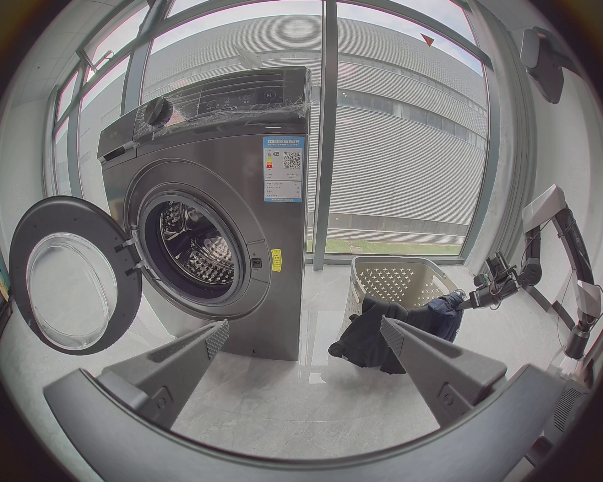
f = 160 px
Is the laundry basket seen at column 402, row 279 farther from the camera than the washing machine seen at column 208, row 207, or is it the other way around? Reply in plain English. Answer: For the laundry basket seen at column 402, row 279 versus the washing machine seen at column 208, row 207, the deeper object is the laundry basket.
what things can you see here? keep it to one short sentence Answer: there's a washing machine, a basket, some dark cloth, a robot arm, gripper fingers and big windows.
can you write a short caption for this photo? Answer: a robot arm reaches toward dark fabric at a basket beside an open front-loading washer.
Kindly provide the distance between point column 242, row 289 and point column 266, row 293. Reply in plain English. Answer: The vector from point column 242, row 289 to point column 266, row 293 has a length of 63 mm.
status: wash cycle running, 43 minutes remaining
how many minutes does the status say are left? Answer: 43 minutes
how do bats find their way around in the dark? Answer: most bats use echolocation, making sounds and listening for the echoes.
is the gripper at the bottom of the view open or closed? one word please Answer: open
